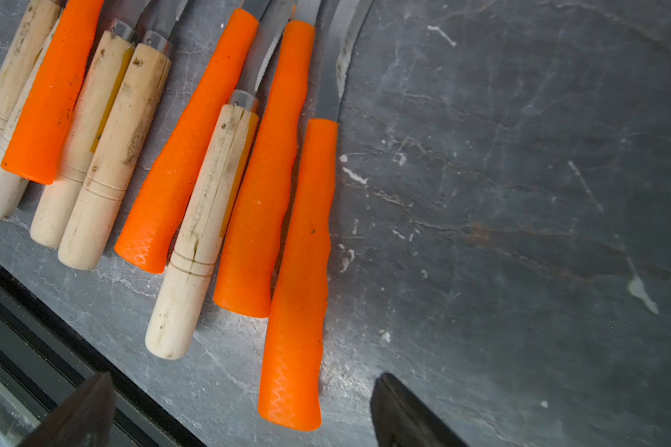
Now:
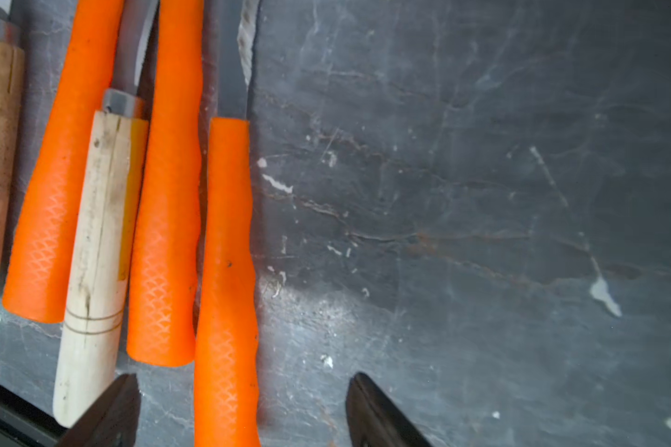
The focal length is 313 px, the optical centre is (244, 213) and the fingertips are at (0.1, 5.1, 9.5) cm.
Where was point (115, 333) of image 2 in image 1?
[208, 281]
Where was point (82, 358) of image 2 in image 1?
[182, 294]
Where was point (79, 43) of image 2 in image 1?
[220, 57]
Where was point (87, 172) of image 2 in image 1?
[211, 147]
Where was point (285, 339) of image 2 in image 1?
[348, 311]
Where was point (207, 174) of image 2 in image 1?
[301, 160]
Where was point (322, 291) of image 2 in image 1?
[385, 270]
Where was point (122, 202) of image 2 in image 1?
[234, 173]
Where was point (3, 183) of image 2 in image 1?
[136, 155]
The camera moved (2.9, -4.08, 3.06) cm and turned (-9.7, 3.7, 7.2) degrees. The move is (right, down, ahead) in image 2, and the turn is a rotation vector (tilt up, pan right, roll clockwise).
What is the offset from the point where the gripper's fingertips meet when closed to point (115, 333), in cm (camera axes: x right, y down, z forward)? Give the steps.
In image 1: (208, 281)
Lens distortion: small
Without the rotation = (208, 281) rotated by (9.7, -3.7, -7.2) degrees = (194, 233)
Disparity in y = 233 - 333 = -100 px
Pixels from centre = 233 - 213 = 20 px
Depth = (focal length × move down - pixels from centre × move ahead) / disparity = (313 × (-4.08) - 20 × 3.06) / (-100) = (-1277.04 - 61.2) / (-100) = -1338.24 / (-100) = 13.4 cm
Right of the camera ≈ -5.5 cm
Down from the camera ≈ 4.8 cm
From the fingertips = (right, down, depth) - fingertips = (-5.5, 4.8, 13.4) - (0.1, 5.1, 9.5) = (-5.6, -0.3, 3.9) cm
Between the fingers? no
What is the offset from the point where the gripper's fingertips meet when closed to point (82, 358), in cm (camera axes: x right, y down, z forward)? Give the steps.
In image 1: (182, 294)
Lens distortion: small
Without the rotation = (182, 294) rotated by (9.7, -3.7, -7.2) degrees = (170, 248)
Disparity in y = 248 - 358 = -110 px
Pixels from centre = 248 - 213 = 35 px
Depth = (focal length × move down - pixels from centre × move ahead) / disparity = (313 × (-4.08) - 35 × 3.06) / (-110) = (-1277.04 - 107.1) / (-110) = -1384.14 / (-110) = 12.6 cm
Right of the camera ≈ -6.5 cm
Down from the camera ≈ 5.5 cm
From the fingertips = (right, down, depth) - fingertips = (-6.5, 5.5, 12.6) - (0.1, 5.1, 9.5) = (-6.6, 0.4, 3.1) cm
Between the fingers? no
